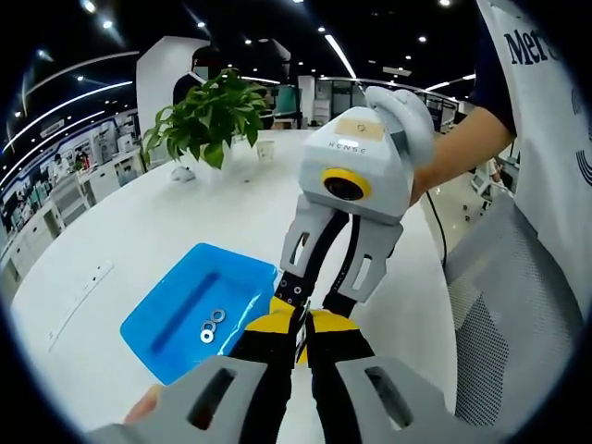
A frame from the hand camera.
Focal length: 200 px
Query: Of the two, pixel 312,104 and pixel 159,361, which one is farther back?
Result: pixel 312,104
Query: Calculate the distance from pixel 436,281 to pixel 384,68.
Result: 6293 mm
Query: Work out how far pixel 318,199 is from the camera's viewpoint.
Result: 139 mm
Query: Estimate the camera's range to pixel 384,68.
Result: 3946 mm
